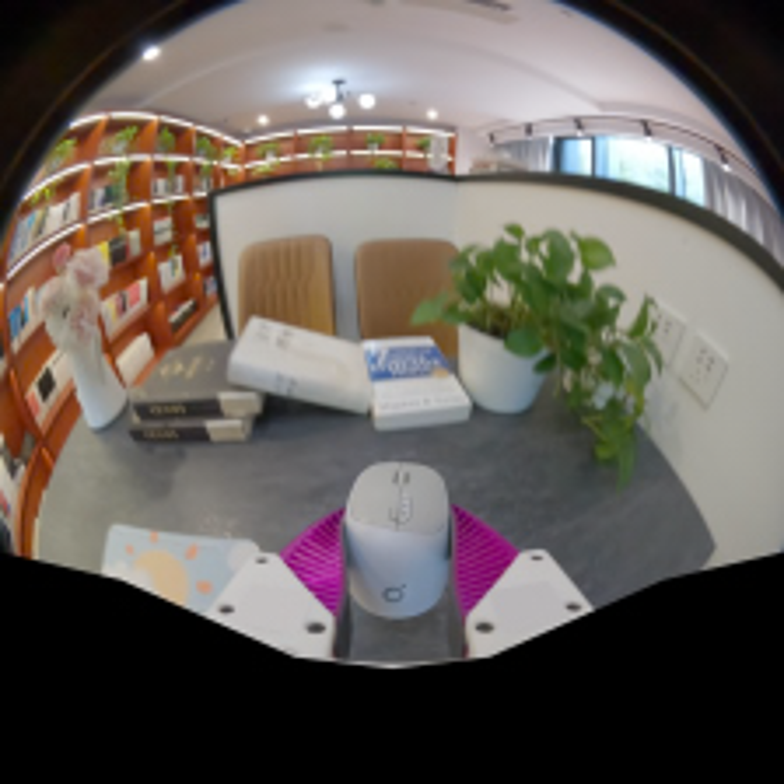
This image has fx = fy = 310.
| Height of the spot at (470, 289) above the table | 18.7cm |
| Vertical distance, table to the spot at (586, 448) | 0.0cm |
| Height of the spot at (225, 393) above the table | 6.3cm |
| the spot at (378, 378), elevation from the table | 2.9cm |
